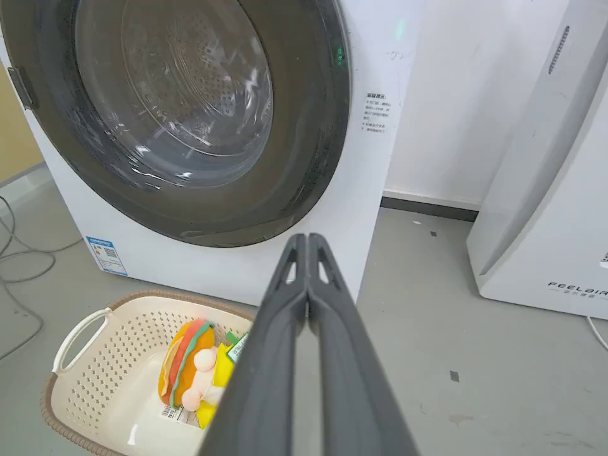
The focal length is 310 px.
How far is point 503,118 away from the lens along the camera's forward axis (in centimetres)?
81.0

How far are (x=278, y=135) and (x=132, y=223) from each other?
0.391m

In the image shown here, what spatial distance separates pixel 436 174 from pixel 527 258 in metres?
0.382

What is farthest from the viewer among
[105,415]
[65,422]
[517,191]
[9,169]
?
[9,169]

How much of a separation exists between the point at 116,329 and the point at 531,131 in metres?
0.864

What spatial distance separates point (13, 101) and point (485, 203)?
143.6 centimetres

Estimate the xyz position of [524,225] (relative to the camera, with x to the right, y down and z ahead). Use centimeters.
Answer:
(45.8, -0.6, 64.4)

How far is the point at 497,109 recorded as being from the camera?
31.54 inches

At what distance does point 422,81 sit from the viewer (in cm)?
80.3

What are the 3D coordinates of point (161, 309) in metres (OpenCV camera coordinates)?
(-0.263, 0.149, 0.571)

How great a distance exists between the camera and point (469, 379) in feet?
2.011

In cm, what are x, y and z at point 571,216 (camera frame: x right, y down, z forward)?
(49.0, -2.1, 56.3)

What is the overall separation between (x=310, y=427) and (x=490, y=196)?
2.188 ft

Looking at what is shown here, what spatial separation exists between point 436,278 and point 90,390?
77.6 cm

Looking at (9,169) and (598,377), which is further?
(9,169)

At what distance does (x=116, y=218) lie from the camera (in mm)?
614

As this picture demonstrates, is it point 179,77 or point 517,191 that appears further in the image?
point 517,191

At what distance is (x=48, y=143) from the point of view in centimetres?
53.4

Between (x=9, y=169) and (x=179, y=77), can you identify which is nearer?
(x=179, y=77)

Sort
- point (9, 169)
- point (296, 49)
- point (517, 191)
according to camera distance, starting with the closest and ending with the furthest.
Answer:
point (296, 49)
point (517, 191)
point (9, 169)

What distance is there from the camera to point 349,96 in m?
0.325

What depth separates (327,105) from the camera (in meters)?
0.338

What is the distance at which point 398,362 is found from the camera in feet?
2.097
